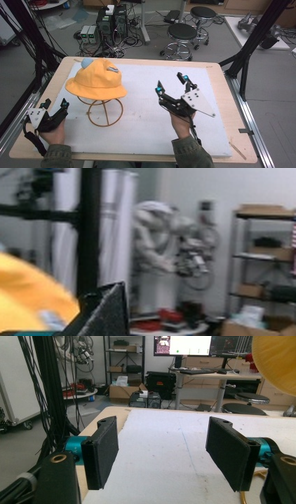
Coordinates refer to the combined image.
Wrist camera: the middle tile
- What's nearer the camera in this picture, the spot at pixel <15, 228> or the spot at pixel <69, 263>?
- The spot at pixel <69, 263>.
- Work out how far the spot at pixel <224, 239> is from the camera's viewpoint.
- About 3.51 m.
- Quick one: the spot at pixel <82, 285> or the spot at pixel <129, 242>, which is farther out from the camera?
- The spot at pixel <129, 242>.
